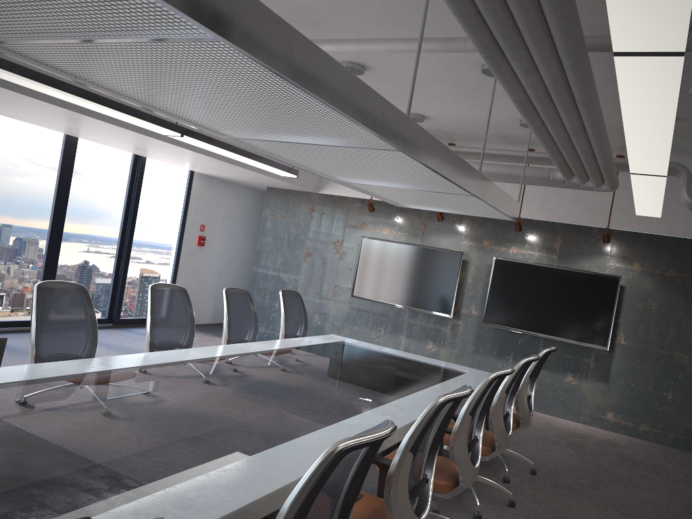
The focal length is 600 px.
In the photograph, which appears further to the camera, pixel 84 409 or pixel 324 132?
pixel 324 132

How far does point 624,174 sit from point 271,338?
5.82 meters

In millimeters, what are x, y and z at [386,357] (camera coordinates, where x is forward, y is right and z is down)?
(5736, 385, 935)

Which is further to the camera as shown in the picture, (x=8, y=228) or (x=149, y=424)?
(x=8, y=228)

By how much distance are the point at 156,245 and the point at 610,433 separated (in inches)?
273

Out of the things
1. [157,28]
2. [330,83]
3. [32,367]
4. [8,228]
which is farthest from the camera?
[8,228]

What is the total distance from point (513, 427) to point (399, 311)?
3.89 meters

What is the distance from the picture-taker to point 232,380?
3.81 m

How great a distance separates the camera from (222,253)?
1075 cm

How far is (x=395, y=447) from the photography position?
5.27 meters

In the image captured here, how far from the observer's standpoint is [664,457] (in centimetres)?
674

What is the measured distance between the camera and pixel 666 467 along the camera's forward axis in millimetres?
6299

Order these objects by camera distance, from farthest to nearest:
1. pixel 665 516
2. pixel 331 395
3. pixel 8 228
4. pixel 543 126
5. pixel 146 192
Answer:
pixel 146 192 → pixel 8 228 → pixel 665 516 → pixel 543 126 → pixel 331 395

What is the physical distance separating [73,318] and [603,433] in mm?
6282

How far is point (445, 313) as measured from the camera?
8.49 m

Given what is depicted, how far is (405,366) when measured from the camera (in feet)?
17.7

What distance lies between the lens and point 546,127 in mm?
4471

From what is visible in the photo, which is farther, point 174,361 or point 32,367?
point 174,361

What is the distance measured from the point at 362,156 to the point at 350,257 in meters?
5.46

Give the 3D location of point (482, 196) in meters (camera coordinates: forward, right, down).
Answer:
(4.98, 1.13, -0.52)

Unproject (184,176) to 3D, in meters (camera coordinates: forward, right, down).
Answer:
(9.66, -2.60, -1.35)

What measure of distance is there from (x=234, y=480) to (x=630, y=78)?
6.77 ft

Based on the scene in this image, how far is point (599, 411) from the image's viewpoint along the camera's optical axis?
7626 millimetres
